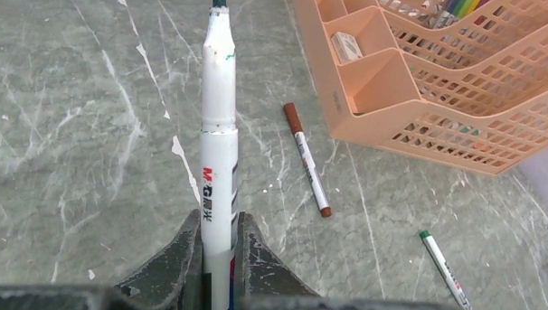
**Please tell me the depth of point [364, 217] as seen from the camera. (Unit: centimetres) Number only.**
42.5

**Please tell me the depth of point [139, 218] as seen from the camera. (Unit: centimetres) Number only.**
29.4

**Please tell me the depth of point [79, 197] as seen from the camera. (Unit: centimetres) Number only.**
27.9

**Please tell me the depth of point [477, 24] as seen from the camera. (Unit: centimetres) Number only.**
58.3

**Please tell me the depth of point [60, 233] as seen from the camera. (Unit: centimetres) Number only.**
25.8

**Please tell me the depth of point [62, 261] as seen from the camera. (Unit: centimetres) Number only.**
24.9

